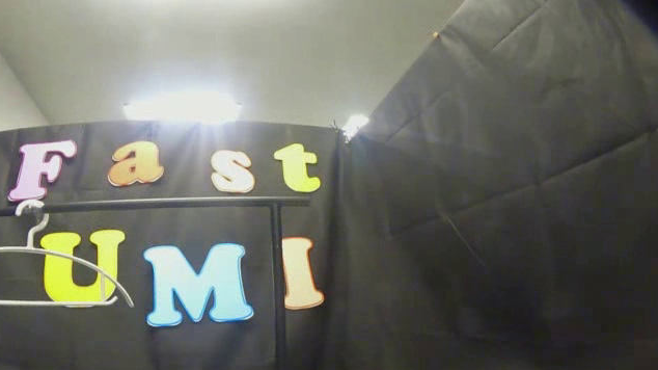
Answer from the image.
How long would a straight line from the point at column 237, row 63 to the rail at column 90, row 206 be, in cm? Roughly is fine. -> roughly 253 centimeters
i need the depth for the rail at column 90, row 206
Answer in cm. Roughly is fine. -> roughly 42 centimeters
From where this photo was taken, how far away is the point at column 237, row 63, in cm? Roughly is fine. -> roughly 261 centimeters
